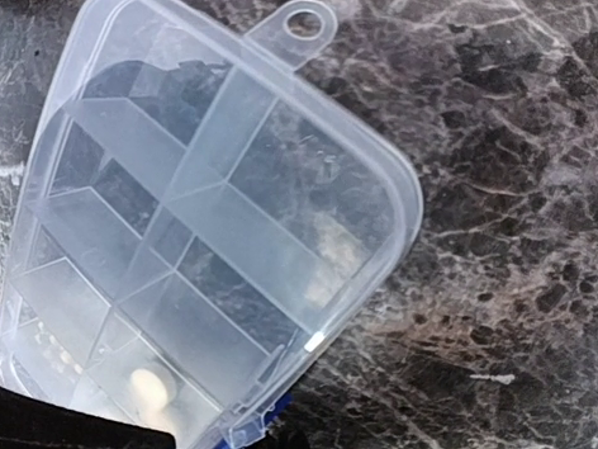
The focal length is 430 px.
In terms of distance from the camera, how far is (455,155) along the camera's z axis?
0.067 metres

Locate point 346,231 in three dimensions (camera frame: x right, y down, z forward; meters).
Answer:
(0.009, 0.001, 0.078)

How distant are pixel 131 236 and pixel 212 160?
0.031 metres

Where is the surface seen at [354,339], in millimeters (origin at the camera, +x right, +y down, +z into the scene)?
(11, 22, 82)

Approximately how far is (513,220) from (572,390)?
0.117 feet

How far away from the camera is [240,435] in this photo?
0.078 meters

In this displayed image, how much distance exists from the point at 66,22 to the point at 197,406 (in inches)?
4.07

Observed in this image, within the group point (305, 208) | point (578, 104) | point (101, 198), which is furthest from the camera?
point (101, 198)

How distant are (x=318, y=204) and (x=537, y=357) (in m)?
0.050

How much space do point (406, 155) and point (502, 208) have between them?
0.018 m

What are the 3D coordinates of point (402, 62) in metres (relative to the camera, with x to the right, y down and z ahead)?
(0.017, -0.026, 0.066)

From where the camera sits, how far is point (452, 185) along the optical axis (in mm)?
68

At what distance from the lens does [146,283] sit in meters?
0.100

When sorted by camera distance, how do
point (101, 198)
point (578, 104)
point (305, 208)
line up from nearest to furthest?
point (578, 104) → point (305, 208) → point (101, 198)

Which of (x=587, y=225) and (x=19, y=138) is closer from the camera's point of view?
(x=587, y=225)

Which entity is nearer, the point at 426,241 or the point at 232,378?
the point at 426,241

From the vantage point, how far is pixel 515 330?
0.227ft

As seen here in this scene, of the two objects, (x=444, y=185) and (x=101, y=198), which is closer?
(x=444, y=185)

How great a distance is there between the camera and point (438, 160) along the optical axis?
6.8cm

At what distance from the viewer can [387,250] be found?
75mm

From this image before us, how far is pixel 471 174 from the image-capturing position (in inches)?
2.61

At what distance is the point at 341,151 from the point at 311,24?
2.3cm

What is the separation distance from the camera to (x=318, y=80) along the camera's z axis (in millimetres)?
72
